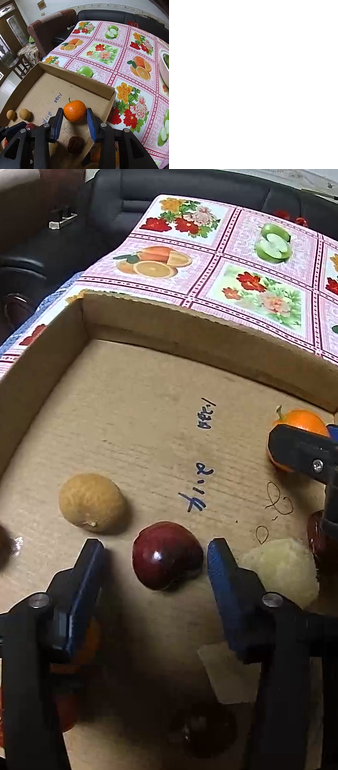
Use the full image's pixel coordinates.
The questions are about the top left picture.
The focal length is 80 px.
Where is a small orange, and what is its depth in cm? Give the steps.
Pixel: (75, 110)
Opposite edges: (63, 108), (86, 113)
Size in the image = √((86 - 63)² + (113 - 108)²) = 24 px
Physical size ≈ 3.5 cm
Distance = focal length · physical size / size in the image = 80 · 3.5 / 24 = 11.7 cm
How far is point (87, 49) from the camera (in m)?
0.231
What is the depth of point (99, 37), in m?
0.239
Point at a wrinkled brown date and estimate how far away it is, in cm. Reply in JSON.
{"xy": [76, 144], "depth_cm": 10.0}
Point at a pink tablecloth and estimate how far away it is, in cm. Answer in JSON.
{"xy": [111, 42], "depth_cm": 21.7}
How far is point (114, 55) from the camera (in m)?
0.194
